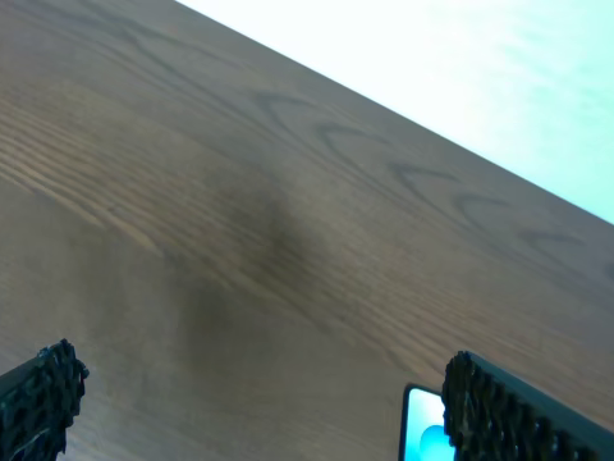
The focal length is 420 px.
[request] Vertically, in the gripper's view, how far is the phone at pixel (x=426, y=442) from the jaws' center line? No need to be exact.
[reply] Down: 27cm
[request] Need the left-right offset of the phone at pixel (x=426, y=442) wrt the fingertips. No need to be exact.
[reply] Right: 15cm
[request] 40cm forward along the gripper axis — would that still leave it short of the phone at pixel (x=426, y=442)?
[reply] No
